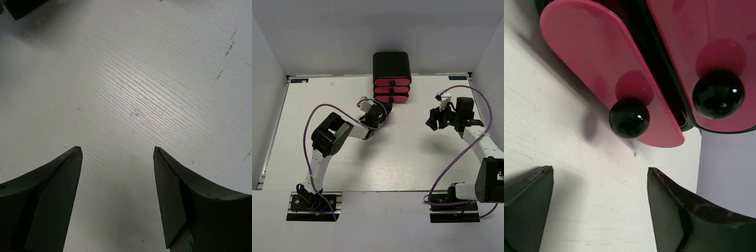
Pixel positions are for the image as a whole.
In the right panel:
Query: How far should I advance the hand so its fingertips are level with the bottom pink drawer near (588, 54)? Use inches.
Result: 1.8
